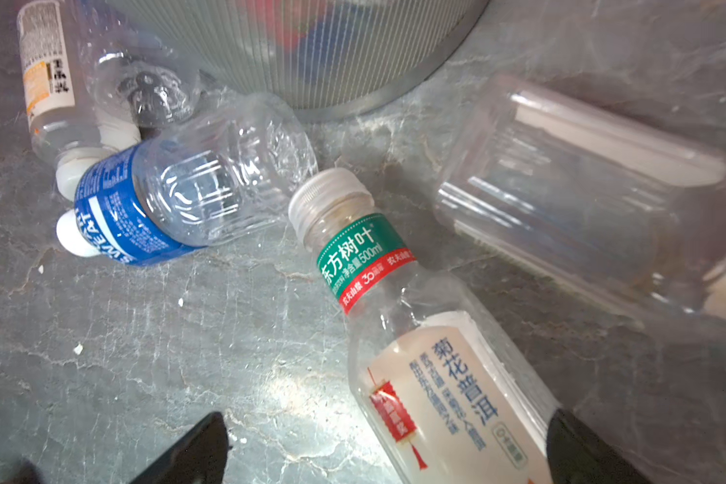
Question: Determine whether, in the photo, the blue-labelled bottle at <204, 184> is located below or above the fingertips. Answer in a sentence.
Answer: The blue-labelled bottle at <204, 184> appears above the fingertips in the photo.

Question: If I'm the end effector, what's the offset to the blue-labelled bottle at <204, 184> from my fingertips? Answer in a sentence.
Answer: Relative to the gripper's fingertips, the blue-labelled bottle at <204, 184> is positioned 3.4 in left, 1.6 in up and 3.8 in forward.

